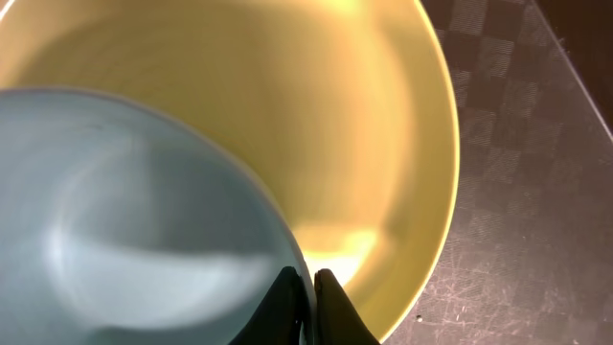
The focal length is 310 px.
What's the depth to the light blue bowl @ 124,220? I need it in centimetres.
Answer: 12 centimetres
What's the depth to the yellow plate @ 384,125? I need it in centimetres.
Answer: 11 centimetres
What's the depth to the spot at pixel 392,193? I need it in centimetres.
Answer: 11 centimetres
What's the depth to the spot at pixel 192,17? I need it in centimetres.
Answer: 11 centimetres
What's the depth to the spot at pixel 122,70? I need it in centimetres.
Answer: 11 centimetres
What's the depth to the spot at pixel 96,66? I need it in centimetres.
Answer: 11 centimetres
